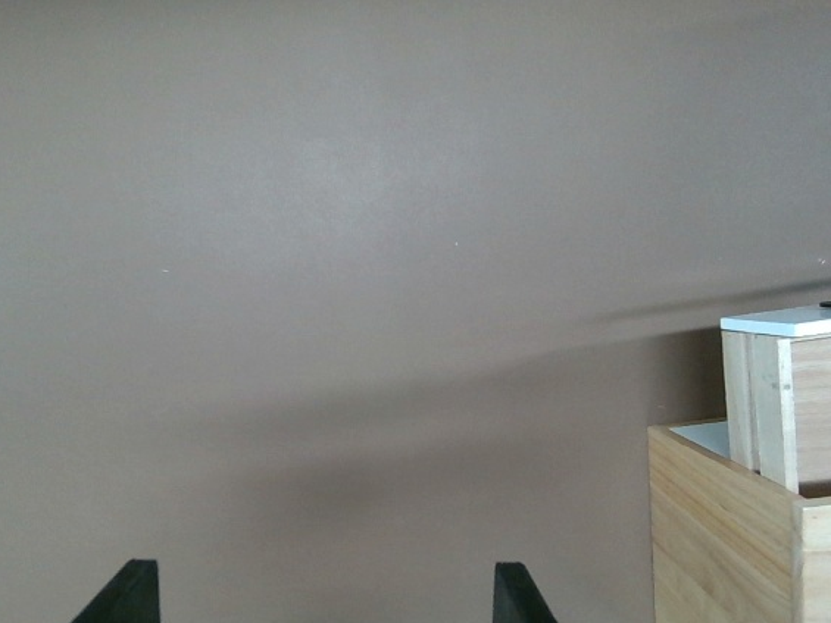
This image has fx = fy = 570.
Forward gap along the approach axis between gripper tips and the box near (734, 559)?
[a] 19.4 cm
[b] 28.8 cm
b
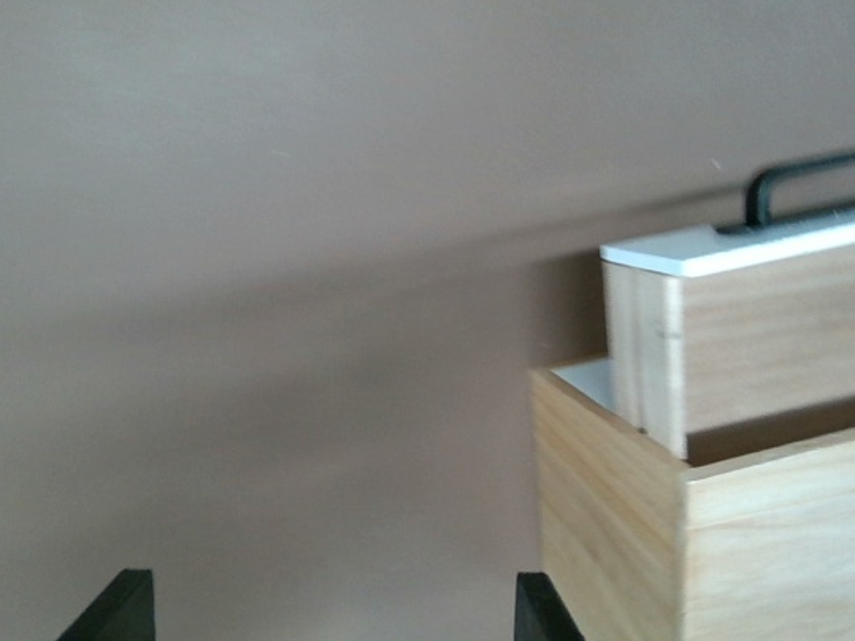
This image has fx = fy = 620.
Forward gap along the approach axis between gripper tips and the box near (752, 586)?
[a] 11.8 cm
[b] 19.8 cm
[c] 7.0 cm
b
